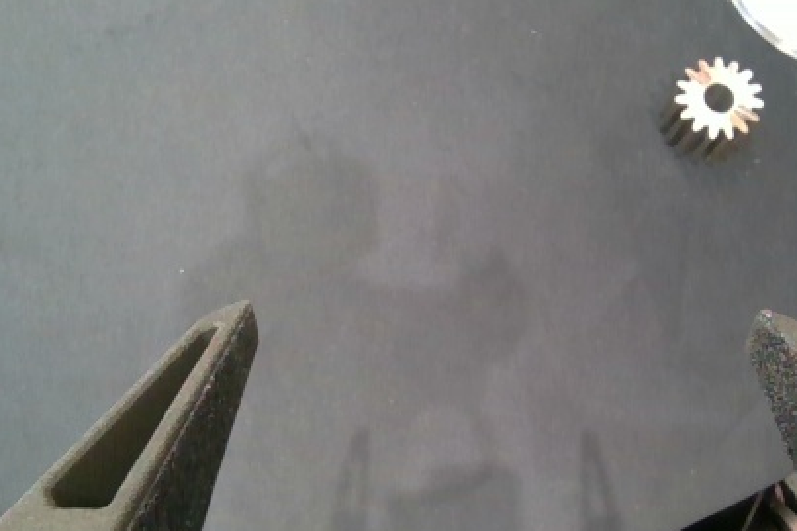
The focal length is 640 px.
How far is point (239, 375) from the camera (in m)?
0.114
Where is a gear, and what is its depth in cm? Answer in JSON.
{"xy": [709, 116], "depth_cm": 30.2}
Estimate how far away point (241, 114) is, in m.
0.325
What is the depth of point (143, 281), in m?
0.312
